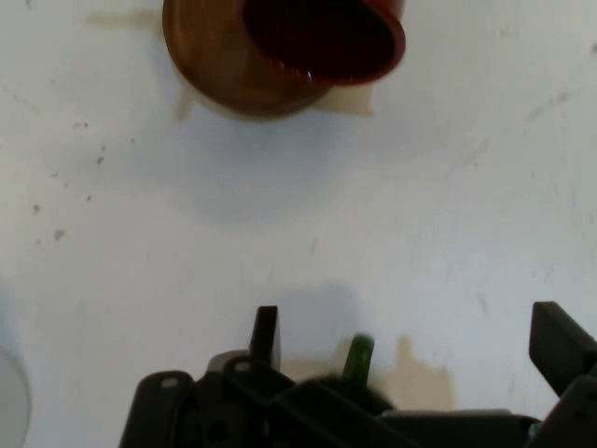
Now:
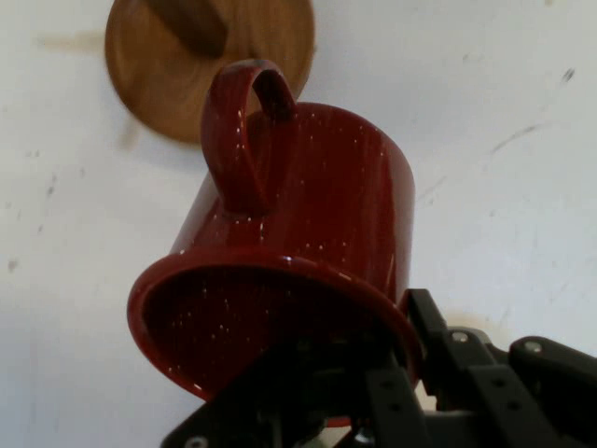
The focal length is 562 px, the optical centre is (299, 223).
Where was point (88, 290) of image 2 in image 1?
[140, 259]
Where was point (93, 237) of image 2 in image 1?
[146, 206]
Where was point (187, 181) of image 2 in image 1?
[244, 150]
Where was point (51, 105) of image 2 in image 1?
[101, 77]
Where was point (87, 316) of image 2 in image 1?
[139, 285]
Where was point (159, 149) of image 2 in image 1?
[215, 120]
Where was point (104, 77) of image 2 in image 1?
[156, 50]
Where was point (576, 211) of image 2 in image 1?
out of view
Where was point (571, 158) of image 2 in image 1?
out of view
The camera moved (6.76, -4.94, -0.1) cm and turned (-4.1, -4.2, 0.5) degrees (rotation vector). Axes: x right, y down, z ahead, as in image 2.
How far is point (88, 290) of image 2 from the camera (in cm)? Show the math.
Same point in image 1: (140, 259)
Lens distortion: small
With the camera's turn undone = (140, 259) rotated by (4.1, 4.2, -0.5) degrees = (184, 220)
Disparity in x = 184 - 88 = 96 px
Pixels from centre = 184 - 299 = -115 px
Depth = (focal length * move right - pixels from centre * move ahead) / disparity = (562 * 6.76 - (-115) * (-0.1)) / 96 = (3799.12 - 11.5) / 96 = 3787.62 / 96 = 39.5 cm
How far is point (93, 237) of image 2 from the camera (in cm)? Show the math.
Same point in image 1: (146, 206)
Lens distortion: small
With the camera's turn undone = (146, 206) rotated by (4.1, 4.2, -0.5) degrees = (189, 167)
Disparity in x = 189 - 93 = 96 px
Pixels from centre = 189 - 299 = -110 px
Depth = (focal length * move right - pixels from centre * move ahead) / disparity = (562 * 6.76 - (-110) * (-0.1)) / 96 = (3799.12 - 11) / 96 = 3788.12 / 96 = 39.5 cm
